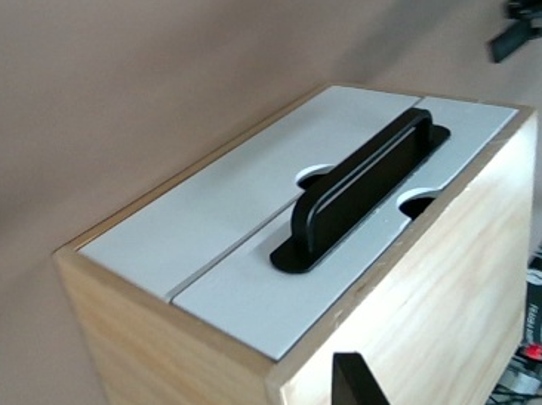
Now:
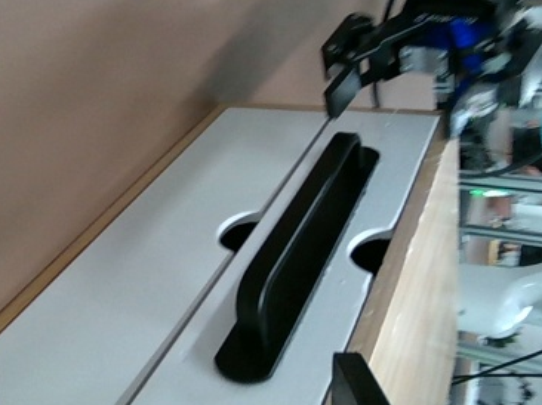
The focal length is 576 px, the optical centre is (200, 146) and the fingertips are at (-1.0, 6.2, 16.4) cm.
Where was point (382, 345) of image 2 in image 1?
[406, 268]
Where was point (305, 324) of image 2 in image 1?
[346, 244]
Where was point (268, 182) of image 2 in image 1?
[349, 146]
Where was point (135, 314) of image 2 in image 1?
[220, 221]
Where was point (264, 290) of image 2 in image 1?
[312, 212]
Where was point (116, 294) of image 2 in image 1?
[209, 207]
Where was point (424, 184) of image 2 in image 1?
[481, 160]
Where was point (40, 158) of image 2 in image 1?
[167, 99]
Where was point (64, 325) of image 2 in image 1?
[167, 222]
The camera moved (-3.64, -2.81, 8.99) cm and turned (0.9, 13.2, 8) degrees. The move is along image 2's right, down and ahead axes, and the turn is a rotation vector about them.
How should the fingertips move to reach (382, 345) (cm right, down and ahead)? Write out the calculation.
Same point in image 1: (406, 268)
Lens distortion: small
Corrected for the turn = (406, 268) rotated by (-0.9, -13.2, -8) degrees = (281, 251)
Parallax in x = 281 - 382 = -101 px
Pixels from centre = 281 - 200 = 81 px
Depth = (focal length × move right - pixels from centre × move ahead) / parallax = (576 × (-3.64) - 81 × 8.99) / (-101) = (-2096.64 - 728.19) / (-101) = -2824.83 / (-101) = 28.0 cm
Right of the camera ≈ 9.0 cm
Down from the camera ≈ 9.7 cm
From the fingertips = (right, down, depth) - fingertips = (9.0, 9.7, 28.0) - (-1.0, 6.2, 16.4) = (10.0, 3.5, 11.6) cm
Between the fingers? no
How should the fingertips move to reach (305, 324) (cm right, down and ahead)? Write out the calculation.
Same point in image 1: (346, 244)
Lens distortion: small
Corrected for the turn = (346, 244) rotated by (-0.9, -13.2, -8) degrees = (223, 238)
Parallax in y = 238 - 324 = -86 px
Pixels from centre = 238 - 146 = 92 px
Depth = (focal length × move down - pixels from centre × move ahead) / parallax = (576 × (-2.81) - 92 × 8.99) / (-86) = (-1618.56 - 827.08) / (-86) = -2445.64 / (-86) = 28.4 cm
Right of the camera = (x - centre x) × depth / focal length = (305 - 200) × 28.4 / 576 = 5.2 cm
Down from the camera = (y - centre y) × depth / focal length = (324 - 146) × 28.4 / 576 = 8.8 cm
From the fingertips = (right, down, depth) - fingertips = (5.2, 8.8, 28.4) - (-1.0, 6.2, 16.4) = (6.2, 2.6, 12.0) cm
Between the fingers? no
